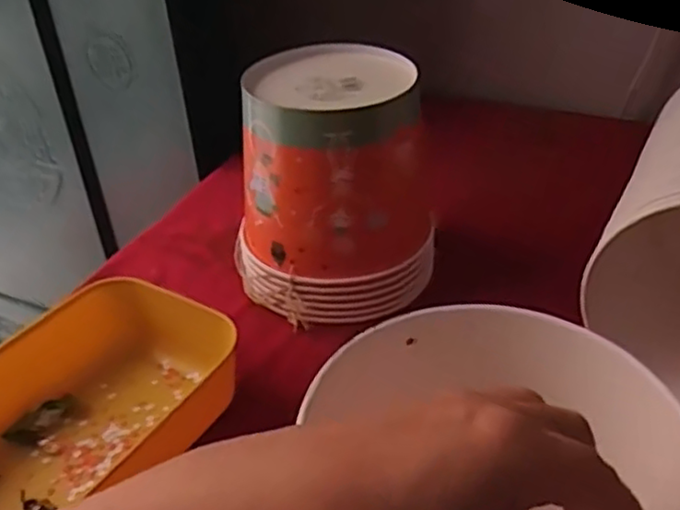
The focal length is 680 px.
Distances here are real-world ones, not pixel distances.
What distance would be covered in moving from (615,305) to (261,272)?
29.4 centimetres

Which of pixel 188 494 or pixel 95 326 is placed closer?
pixel 188 494

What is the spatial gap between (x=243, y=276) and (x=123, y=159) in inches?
14.63

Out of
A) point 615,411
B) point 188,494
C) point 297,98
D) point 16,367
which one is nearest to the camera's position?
point 188,494

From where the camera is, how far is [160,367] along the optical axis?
0.517 metres

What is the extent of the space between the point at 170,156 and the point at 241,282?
265 millimetres

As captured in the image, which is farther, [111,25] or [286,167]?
[111,25]

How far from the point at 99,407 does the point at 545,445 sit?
361 millimetres

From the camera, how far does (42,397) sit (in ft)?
1.556

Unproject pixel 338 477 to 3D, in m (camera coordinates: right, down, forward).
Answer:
(0.000, 0.062, 0.192)

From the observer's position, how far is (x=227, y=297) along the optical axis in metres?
0.578

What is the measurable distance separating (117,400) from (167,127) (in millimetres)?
388

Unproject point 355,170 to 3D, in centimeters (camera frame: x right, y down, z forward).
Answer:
(1.1, -6.0, 49.0)

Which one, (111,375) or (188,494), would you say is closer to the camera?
(188,494)

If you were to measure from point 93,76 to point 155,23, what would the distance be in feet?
0.523

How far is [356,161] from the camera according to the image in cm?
48.7

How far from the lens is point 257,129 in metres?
0.504

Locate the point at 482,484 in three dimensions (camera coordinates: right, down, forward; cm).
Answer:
(4.0, 6.5, 19.3)

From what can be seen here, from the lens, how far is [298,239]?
1.690ft

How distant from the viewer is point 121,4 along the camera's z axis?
29.37 inches

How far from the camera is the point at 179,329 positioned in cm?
48.7

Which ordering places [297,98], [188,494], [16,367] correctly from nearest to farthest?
[188,494] → [16,367] → [297,98]

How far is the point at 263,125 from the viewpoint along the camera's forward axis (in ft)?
1.640
